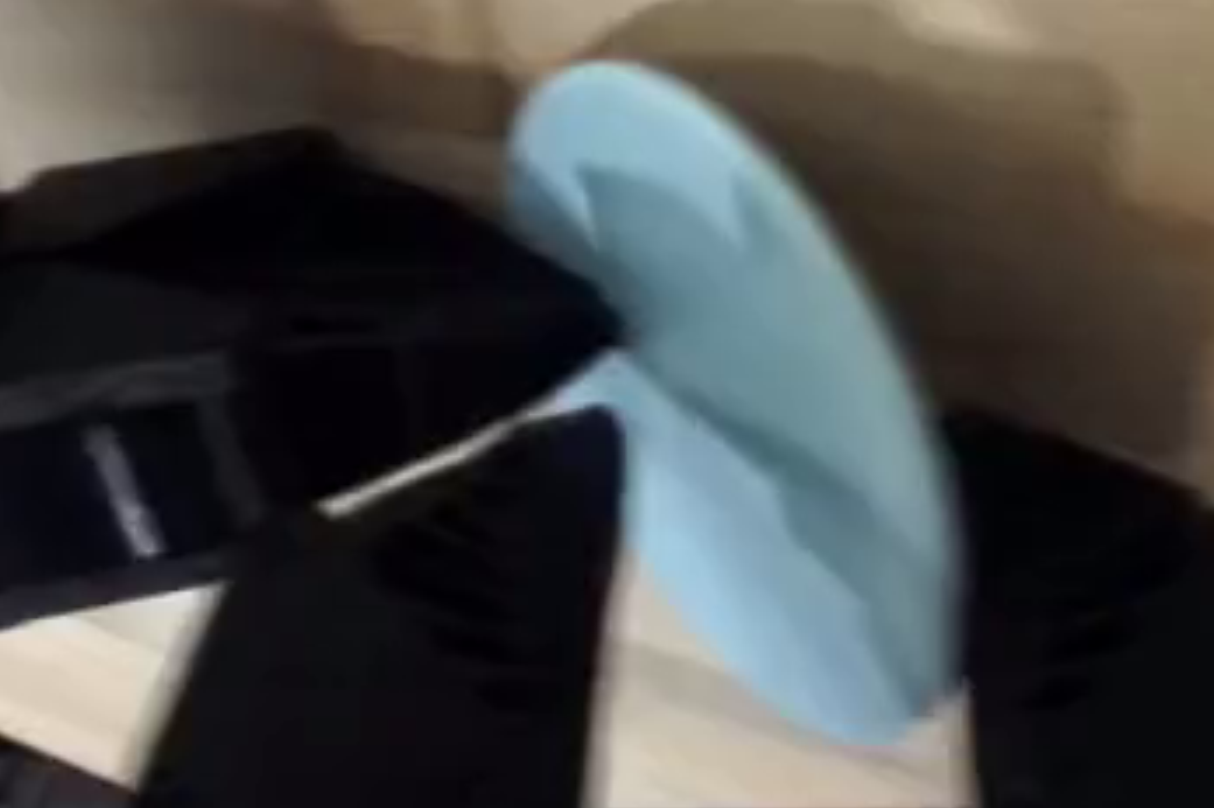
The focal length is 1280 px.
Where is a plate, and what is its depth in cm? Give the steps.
Position in the image: (750, 404)
Edges: (535, 87), (938, 706)
Size in pixels = √((938 - 535)² + (706 - 87)²) = 739 px
Physical size ≈ 10.8 cm
Depth = focal length × physical size / size in pixels = 1280 × 10.8 / 739 = 18.7 cm
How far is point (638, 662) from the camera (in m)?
0.309
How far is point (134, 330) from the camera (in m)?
0.173
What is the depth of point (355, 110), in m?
0.233
